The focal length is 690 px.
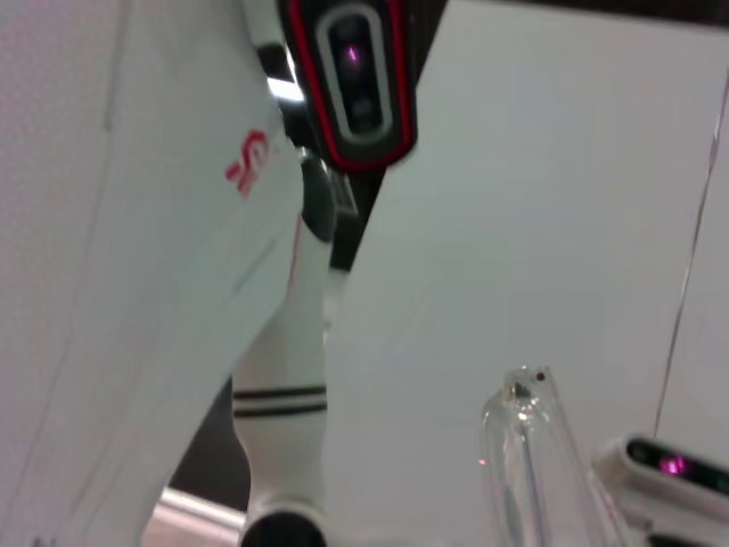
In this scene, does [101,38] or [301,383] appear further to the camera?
[301,383]

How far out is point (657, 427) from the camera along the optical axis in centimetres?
78.2

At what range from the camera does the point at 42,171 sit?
0.180 meters

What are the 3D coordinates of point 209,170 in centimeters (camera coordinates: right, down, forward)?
(-5.9, -3.8, 25.1)

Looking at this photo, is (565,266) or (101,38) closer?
(101,38)

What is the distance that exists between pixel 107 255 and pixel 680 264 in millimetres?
777

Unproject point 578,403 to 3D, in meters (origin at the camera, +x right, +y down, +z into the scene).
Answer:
(0.240, 0.150, 0.808)

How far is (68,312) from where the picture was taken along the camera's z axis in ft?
0.686

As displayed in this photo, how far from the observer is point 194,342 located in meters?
0.311

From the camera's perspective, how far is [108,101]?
0.193 metres

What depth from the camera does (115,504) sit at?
29.5cm

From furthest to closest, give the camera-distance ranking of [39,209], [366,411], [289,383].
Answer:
[366,411] > [289,383] > [39,209]

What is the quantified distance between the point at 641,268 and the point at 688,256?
0.186ft

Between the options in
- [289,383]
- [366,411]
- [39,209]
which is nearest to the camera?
[39,209]

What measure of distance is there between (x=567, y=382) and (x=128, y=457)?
24.71 inches

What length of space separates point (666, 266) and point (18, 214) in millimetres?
806

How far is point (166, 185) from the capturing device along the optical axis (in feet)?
0.758

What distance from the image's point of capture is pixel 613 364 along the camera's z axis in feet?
2.680

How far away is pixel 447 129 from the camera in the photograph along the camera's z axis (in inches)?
38.11

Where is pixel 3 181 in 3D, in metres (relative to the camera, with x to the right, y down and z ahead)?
(-0.090, -0.023, 0.170)

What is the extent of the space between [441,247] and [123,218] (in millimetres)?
713

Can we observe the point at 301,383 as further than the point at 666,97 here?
No

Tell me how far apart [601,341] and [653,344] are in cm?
5.7
